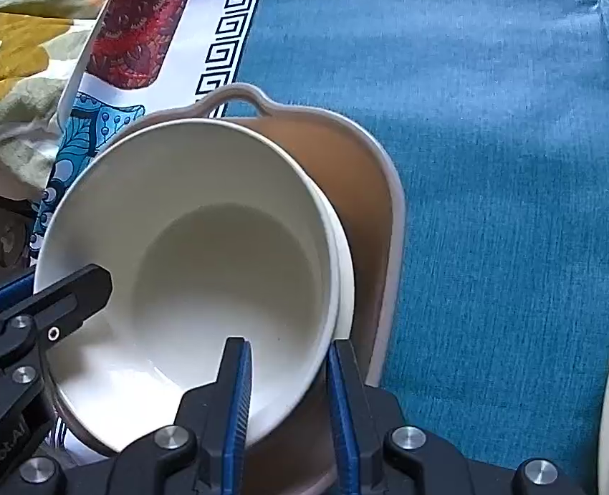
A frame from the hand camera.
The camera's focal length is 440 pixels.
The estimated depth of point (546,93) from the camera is 0.185 metres.
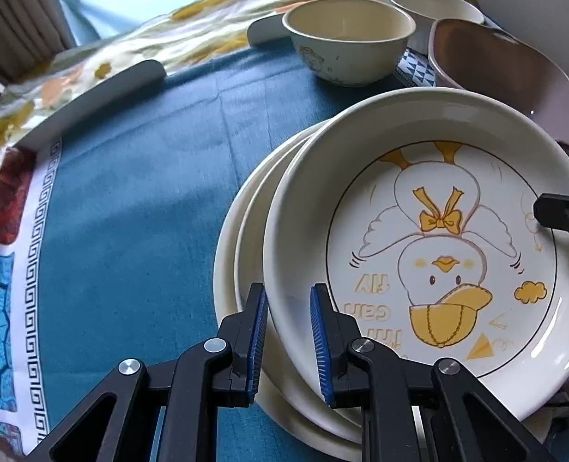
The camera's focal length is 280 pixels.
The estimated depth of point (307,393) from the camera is 0.098 metres.
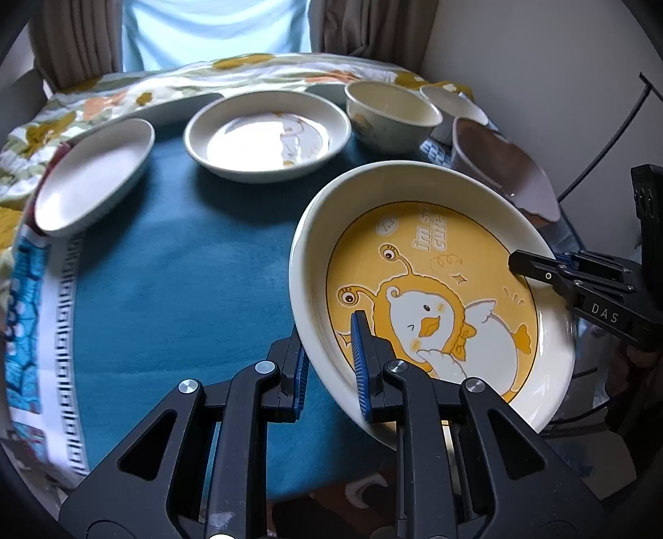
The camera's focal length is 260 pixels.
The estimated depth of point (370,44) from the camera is 1.012 metres.
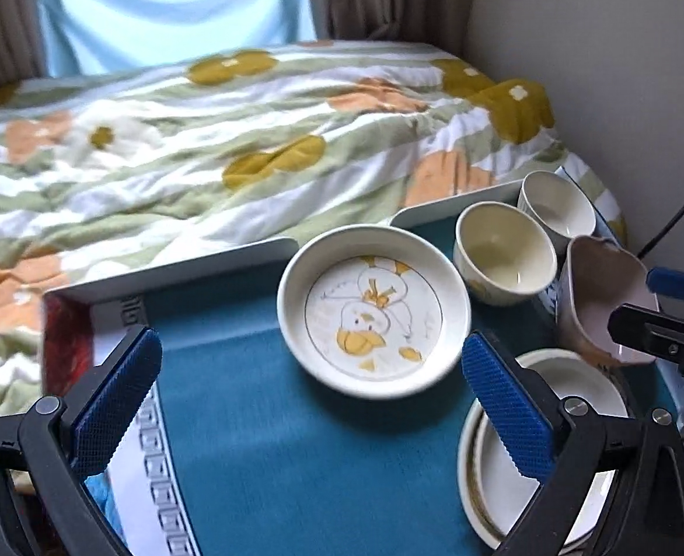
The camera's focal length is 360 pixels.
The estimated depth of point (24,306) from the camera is 0.490 metres.
